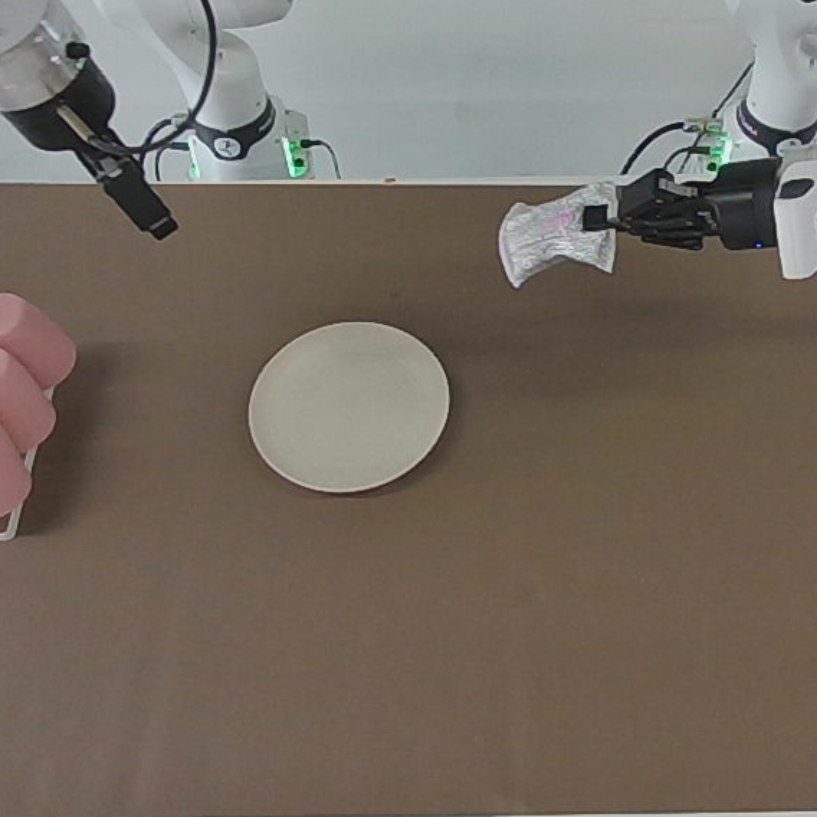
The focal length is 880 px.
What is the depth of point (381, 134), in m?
1.96
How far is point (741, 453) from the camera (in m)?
1.00
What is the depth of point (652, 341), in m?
1.10
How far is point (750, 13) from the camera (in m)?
1.15
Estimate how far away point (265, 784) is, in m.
0.80
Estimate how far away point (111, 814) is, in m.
0.78
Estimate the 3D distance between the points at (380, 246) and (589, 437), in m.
0.39
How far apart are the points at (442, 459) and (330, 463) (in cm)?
12.4
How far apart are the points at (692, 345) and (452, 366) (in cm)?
29.7
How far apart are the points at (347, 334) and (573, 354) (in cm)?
27.5
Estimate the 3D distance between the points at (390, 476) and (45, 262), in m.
0.56
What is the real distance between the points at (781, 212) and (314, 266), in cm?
68.2
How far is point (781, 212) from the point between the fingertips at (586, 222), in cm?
21.1
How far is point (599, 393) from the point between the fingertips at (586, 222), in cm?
29.0
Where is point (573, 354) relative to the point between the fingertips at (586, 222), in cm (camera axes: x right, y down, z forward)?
0.7, 12.2, 26.4
